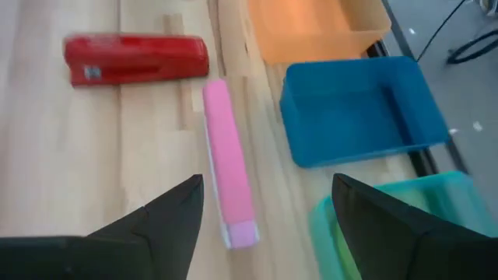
Camera view: the pink stapler left or right of the gripper?
left
How far forward until the jaws are level with the pink stapler?
0.130 m
